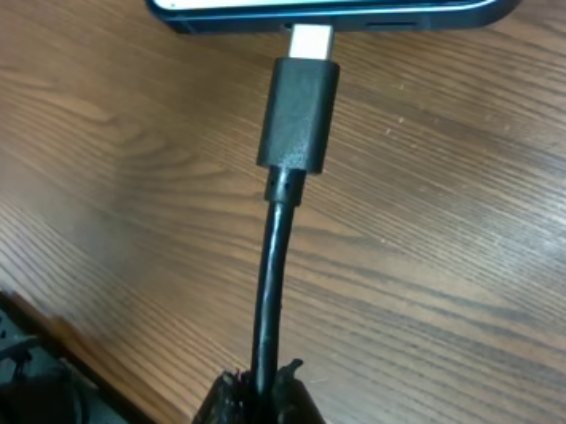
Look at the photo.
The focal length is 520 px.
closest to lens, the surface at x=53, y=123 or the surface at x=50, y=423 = The surface at x=50, y=423
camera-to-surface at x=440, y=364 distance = 12.5 inches
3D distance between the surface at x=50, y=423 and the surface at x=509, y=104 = 14.9 inches
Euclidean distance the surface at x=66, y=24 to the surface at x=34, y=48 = 1.9 inches
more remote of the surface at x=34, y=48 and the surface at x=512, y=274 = The surface at x=34, y=48
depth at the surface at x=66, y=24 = 19.7 inches
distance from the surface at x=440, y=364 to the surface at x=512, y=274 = 2.7 inches
